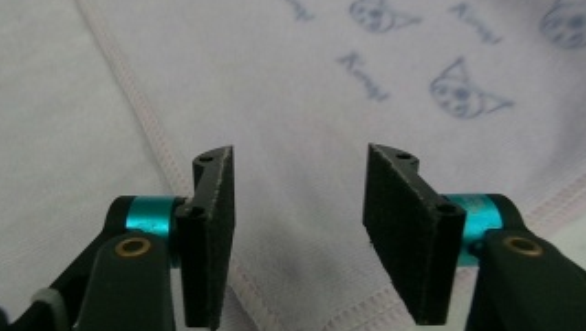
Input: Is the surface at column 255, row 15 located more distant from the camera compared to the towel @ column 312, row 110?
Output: Yep
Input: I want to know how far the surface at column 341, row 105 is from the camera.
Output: 6.4 in
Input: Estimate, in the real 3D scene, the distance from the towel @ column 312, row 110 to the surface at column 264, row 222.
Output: 2.0 in
